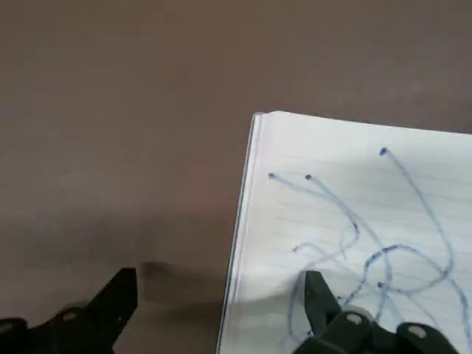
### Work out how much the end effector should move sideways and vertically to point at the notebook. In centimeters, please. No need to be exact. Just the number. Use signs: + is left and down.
(-7, -4)

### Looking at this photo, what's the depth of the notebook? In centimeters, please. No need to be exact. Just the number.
14

